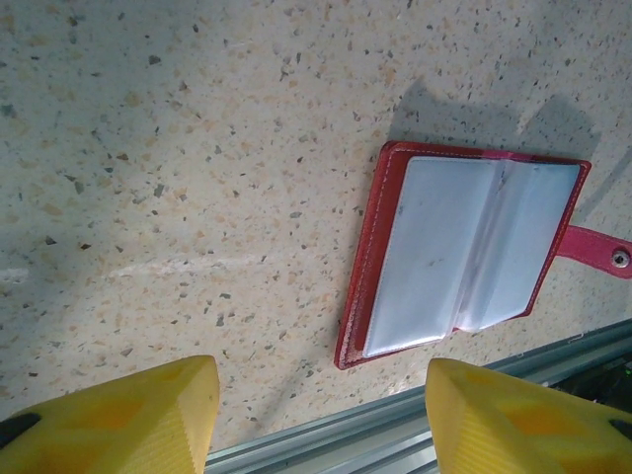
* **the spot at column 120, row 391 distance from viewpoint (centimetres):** 7.2
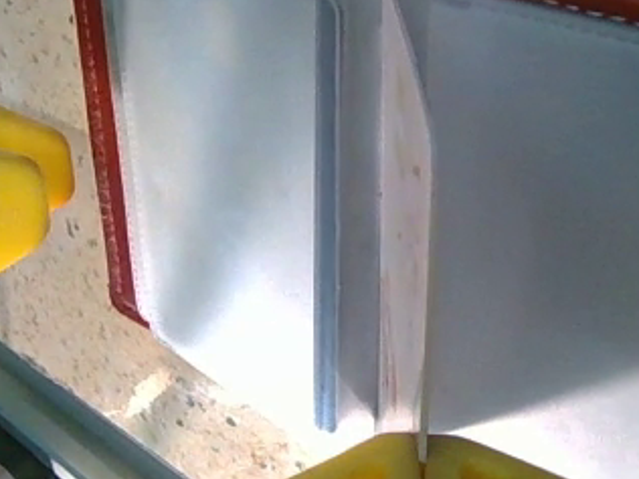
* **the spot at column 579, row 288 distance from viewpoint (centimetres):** 10.6
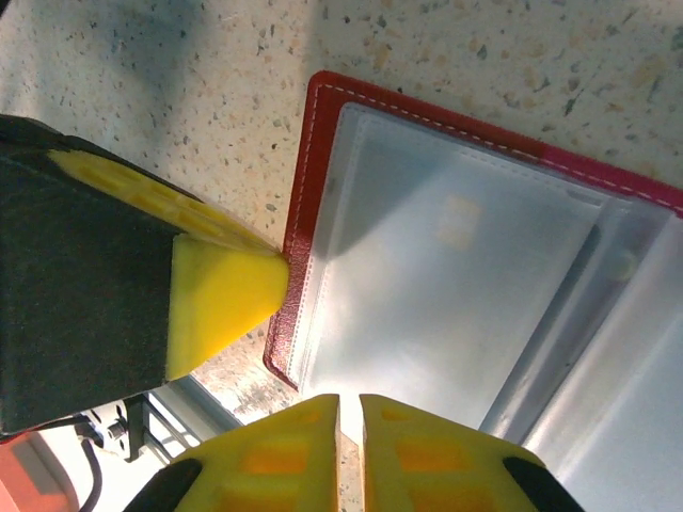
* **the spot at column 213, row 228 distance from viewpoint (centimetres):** 10.5
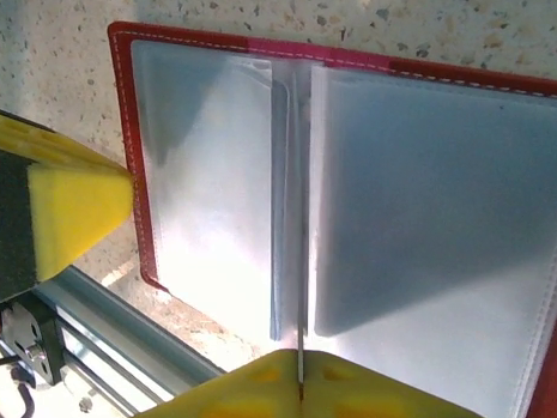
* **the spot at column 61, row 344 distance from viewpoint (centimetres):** 32.4
